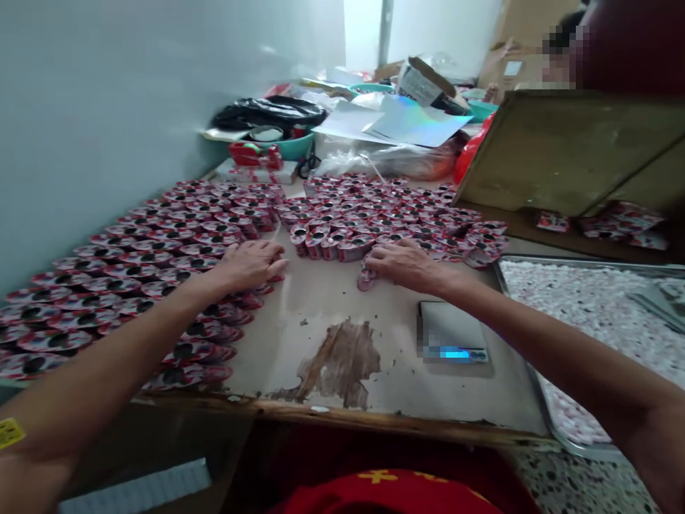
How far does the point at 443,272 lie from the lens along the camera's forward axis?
312mm

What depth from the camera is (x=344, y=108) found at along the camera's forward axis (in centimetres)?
81.3

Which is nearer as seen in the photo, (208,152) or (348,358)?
(348,358)

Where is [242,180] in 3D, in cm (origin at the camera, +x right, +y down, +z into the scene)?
(-31.0, -32.2, 74.8)

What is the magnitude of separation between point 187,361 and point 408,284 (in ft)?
1.104

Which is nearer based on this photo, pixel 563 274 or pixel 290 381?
pixel 290 381

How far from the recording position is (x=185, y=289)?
31.9cm

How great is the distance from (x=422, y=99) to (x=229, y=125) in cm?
75.0

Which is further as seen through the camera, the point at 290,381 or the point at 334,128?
the point at 334,128

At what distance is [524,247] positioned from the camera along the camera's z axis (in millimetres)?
516

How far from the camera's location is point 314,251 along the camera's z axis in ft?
1.578

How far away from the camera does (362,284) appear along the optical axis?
410 millimetres

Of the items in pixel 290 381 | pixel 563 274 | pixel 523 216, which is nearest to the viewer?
pixel 290 381

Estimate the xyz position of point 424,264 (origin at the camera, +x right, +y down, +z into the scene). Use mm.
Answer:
(126, 16, 326)

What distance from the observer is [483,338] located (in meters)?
0.362

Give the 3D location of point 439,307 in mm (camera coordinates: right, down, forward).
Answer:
(185, 128, 403)

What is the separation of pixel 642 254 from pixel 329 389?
0.840 metres

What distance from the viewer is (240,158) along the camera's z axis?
0.682 m

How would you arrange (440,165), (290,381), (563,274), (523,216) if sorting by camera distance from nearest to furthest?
1. (290,381)
2. (563,274)
3. (523,216)
4. (440,165)

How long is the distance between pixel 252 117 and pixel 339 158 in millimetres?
355

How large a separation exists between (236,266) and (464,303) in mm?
347

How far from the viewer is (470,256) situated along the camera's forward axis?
461 millimetres

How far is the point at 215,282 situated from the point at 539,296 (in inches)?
22.92
